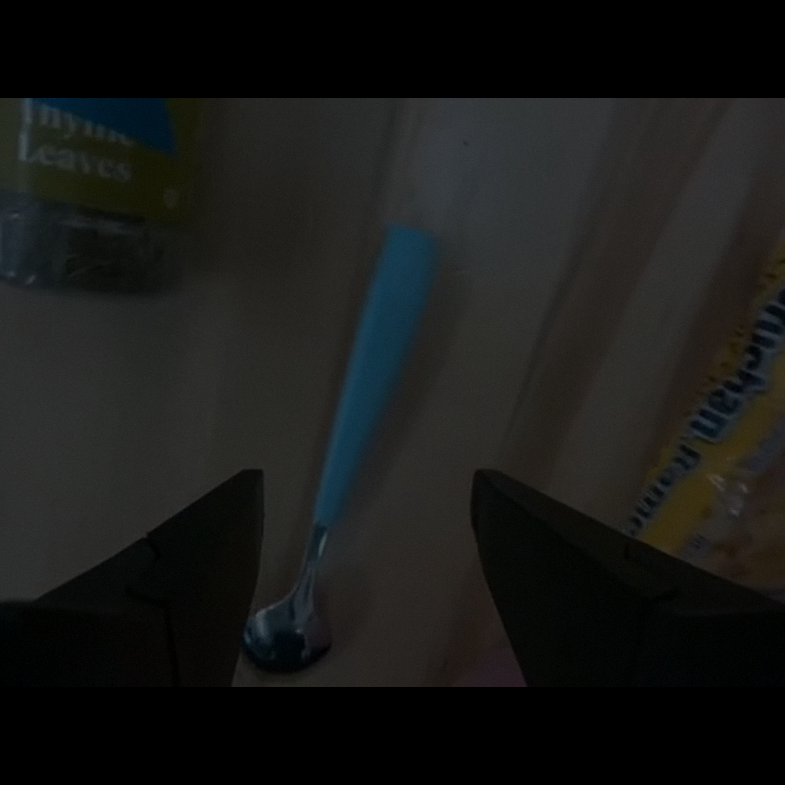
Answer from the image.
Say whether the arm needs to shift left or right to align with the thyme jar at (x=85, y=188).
left
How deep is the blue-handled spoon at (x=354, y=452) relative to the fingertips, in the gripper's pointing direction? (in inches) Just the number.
1.6
